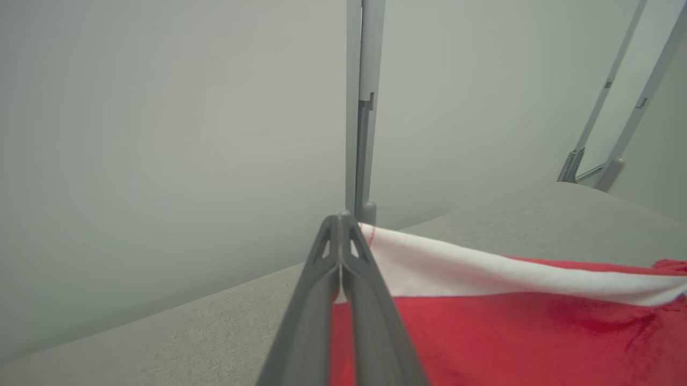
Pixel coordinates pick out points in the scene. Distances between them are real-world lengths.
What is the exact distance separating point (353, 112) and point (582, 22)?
0.732 metres

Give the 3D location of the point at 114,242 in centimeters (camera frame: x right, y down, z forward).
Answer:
(-36.9, 6.0, 41.4)

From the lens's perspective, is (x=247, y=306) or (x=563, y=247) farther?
(x=563, y=247)

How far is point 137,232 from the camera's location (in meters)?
0.425

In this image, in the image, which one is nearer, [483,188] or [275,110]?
[275,110]

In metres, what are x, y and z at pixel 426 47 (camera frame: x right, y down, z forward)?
(0.166, -0.313, 0.518)

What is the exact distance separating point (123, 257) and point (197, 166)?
20.0cm

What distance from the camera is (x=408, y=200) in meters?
0.730

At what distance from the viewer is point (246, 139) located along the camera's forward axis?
1.446 ft

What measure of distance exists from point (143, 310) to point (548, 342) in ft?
2.058

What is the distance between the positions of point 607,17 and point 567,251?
88.5 cm

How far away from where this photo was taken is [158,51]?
13.08 inches

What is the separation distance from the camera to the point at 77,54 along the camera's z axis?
0.295 meters

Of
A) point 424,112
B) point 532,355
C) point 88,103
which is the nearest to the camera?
point 532,355

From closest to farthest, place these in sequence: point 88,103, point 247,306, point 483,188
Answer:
point 247,306 < point 88,103 < point 483,188

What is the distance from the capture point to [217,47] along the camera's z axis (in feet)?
1.186

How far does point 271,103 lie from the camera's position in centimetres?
43.4

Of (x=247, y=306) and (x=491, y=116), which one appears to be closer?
(x=247, y=306)

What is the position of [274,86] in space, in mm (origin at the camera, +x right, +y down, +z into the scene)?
(-110, -191, 423)

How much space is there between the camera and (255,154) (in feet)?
1.511

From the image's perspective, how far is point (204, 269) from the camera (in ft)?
1.701

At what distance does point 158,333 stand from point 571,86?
3.848 ft

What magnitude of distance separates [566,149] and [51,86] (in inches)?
55.28
